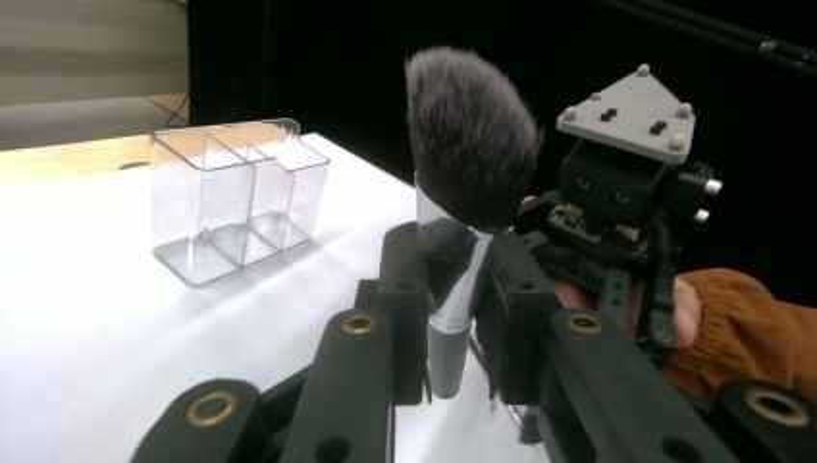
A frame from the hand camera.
> Let's figure out how wide the organiser at column 239, row 176 is. Tell me briefly.
Around 12.9 cm, I'd say.
> What distance separates the organiser at column 239, row 176 from the camera? Tell me briefly.
Maybe 28.8 cm.
